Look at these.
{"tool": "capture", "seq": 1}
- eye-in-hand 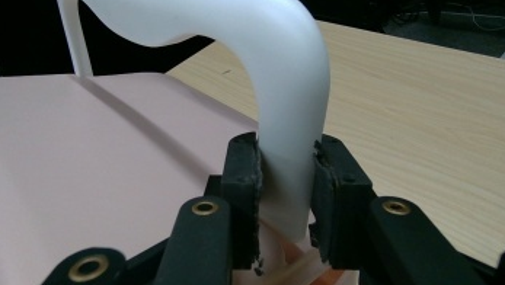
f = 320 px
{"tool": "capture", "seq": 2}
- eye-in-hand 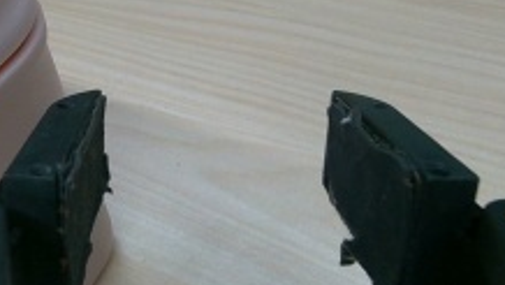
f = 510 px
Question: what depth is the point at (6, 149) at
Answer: 0.118 meters.

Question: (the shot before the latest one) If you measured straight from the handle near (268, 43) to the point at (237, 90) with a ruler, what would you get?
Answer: The distance is about 0.431 meters.

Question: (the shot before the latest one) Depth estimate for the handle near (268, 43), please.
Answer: Depth: 0.077 meters.

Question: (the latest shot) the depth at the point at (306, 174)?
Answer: Looks like 0.251 meters.

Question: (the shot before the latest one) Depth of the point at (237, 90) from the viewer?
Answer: Looks like 0.503 meters.

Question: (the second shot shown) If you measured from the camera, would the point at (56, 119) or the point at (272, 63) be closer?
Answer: The point at (56, 119) is the nearer one.

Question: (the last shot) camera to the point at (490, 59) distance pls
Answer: The point at (490, 59) sits about 0.301 meters away.

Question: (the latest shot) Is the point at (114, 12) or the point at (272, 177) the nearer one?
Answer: The point at (272, 177) sits closer.

